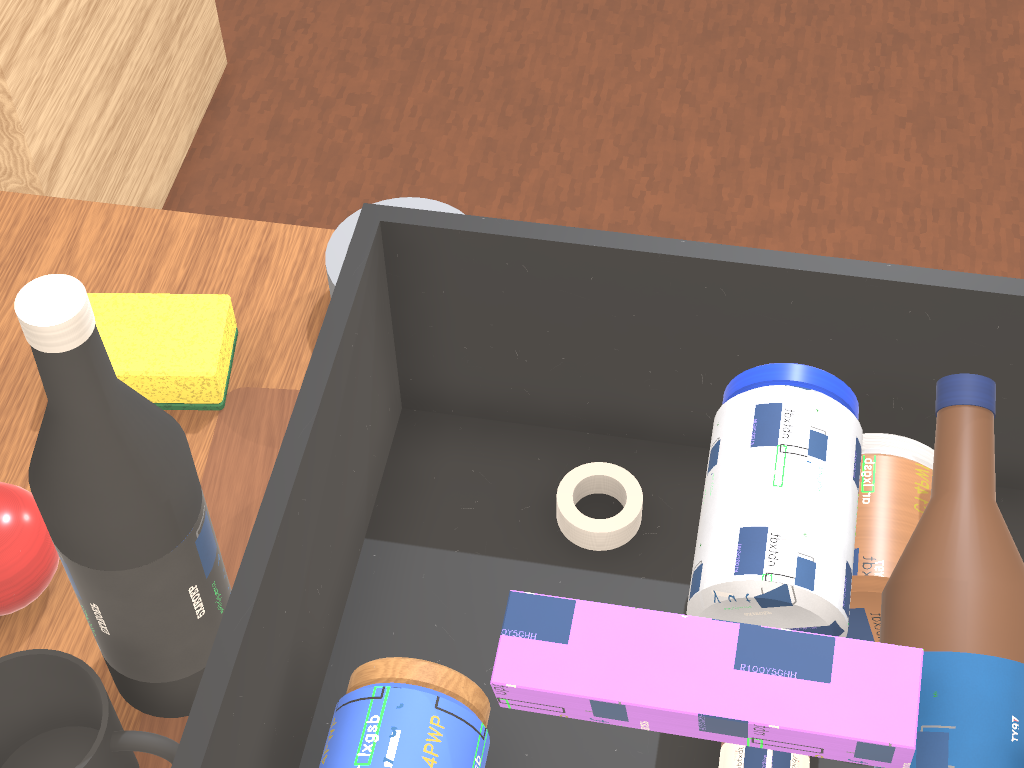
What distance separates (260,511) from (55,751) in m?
0.215

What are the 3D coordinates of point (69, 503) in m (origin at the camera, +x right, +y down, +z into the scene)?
(-0.203, 0.055, 0.731)

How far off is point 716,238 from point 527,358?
1372 millimetres

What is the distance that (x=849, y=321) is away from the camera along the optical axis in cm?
87.5

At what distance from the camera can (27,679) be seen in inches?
32.61

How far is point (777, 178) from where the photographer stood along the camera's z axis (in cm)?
235.4

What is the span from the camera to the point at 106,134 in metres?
2.097

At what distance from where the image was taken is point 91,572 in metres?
0.767

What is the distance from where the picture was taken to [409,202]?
1.063 metres

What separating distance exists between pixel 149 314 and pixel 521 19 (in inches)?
66.64

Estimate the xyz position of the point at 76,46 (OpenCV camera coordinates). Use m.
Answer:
(-0.538, -0.417, 1.970)

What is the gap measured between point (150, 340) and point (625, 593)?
0.339 meters

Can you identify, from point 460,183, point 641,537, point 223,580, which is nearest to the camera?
point 223,580

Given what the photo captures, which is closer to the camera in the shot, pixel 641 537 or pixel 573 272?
pixel 573 272

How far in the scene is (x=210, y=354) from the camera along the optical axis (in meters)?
0.996

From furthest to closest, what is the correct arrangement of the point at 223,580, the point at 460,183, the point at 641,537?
the point at 460,183 → the point at 641,537 → the point at 223,580

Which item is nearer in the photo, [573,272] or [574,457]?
[573,272]

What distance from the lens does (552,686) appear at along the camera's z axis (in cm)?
72.8

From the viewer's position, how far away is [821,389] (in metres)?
0.831

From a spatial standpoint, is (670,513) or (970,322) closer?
(970,322)

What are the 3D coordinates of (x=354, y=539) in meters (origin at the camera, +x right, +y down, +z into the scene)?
(-0.091, 0.090, 0.921)

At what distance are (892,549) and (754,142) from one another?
64.76 inches

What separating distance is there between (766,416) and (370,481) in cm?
25.2
